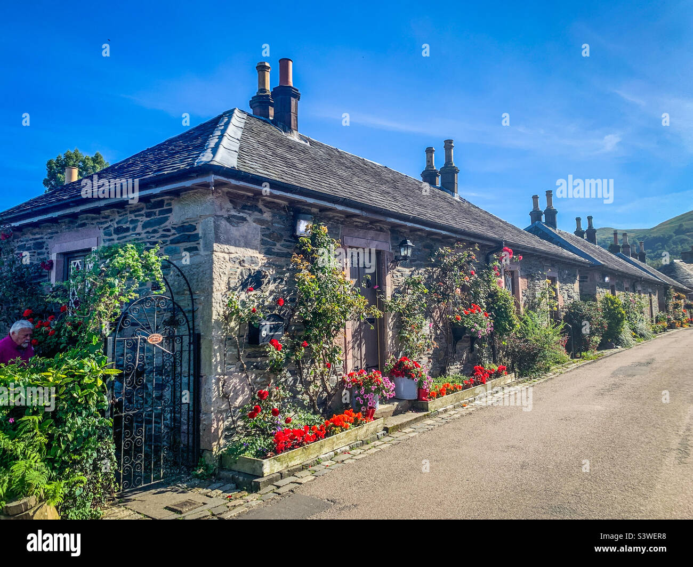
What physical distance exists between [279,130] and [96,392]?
740 cm

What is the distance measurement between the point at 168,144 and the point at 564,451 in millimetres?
8233

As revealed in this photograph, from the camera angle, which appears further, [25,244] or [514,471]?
[25,244]

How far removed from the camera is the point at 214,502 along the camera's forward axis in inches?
174

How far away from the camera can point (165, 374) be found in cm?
577

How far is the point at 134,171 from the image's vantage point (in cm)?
721

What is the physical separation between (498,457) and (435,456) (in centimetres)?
77

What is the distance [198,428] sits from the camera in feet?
17.4

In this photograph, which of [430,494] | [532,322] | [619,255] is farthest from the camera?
[619,255]

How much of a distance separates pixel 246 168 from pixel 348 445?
12.9 feet

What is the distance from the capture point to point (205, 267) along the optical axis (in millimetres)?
5543

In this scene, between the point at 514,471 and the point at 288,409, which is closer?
the point at 514,471

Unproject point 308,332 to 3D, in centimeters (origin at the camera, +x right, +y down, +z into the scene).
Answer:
(-54, 69, 635)

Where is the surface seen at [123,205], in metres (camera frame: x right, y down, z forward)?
(-3.22, -1.12, 6.49)

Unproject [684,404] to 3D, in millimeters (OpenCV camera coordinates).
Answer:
(5985, 2140, 7938)

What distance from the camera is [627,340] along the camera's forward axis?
61.7 feet

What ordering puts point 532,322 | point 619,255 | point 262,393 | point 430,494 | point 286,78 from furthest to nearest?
point 619,255 > point 532,322 > point 286,78 > point 262,393 > point 430,494

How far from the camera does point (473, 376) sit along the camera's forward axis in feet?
32.8

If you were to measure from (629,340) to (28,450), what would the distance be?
2125cm

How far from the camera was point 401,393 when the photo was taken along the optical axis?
26.4ft

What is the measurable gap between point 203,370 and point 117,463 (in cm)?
142

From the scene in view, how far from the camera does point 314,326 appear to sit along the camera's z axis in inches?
254

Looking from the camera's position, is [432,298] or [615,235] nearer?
[432,298]
